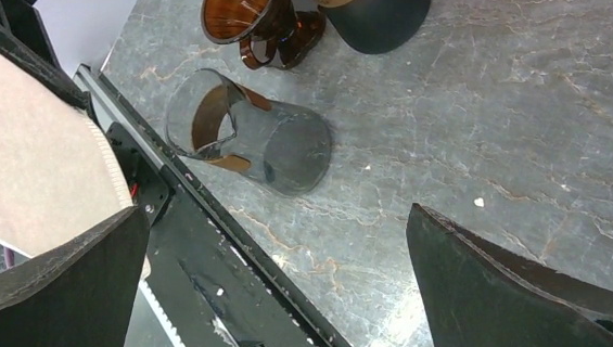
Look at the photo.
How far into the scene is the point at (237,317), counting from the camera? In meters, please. Approx. 0.452 m
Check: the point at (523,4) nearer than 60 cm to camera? Yes
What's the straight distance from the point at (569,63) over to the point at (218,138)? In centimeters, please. Approx. 26.2 cm
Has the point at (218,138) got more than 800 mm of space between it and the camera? No
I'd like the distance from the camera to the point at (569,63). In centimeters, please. Approx. 32.9 cm
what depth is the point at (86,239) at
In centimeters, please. Approx. 11.0 cm
